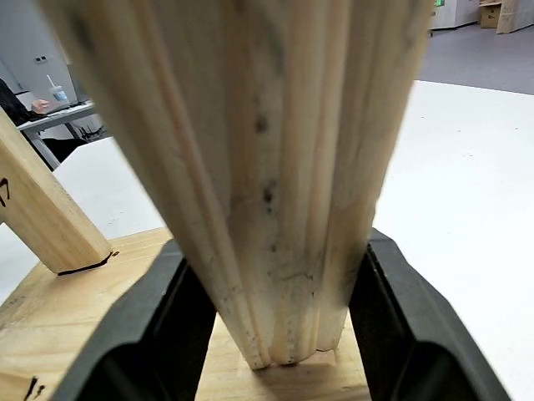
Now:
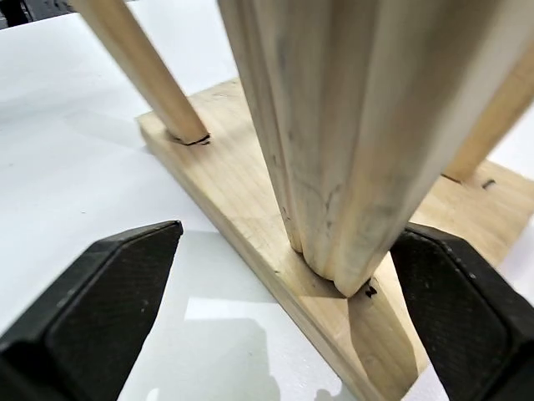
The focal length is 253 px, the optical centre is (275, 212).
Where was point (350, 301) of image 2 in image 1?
moved
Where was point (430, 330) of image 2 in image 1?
on the gripper
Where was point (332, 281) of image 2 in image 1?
on the gripper
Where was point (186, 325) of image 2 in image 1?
out of view
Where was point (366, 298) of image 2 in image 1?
moved
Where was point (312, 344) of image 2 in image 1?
out of view
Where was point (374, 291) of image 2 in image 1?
moved
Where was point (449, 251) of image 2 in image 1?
on the gripper
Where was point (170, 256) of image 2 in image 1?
on the gripper
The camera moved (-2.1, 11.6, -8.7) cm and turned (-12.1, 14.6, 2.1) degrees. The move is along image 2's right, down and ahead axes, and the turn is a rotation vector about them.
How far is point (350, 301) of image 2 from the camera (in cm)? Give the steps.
In image 1: it moved, so can't triangulate
Depth ≈ 9.8 cm
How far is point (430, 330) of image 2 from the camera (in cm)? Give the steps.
In image 1: it moves with the camera, so can't triangulate
Depth ≈ 6.9 cm
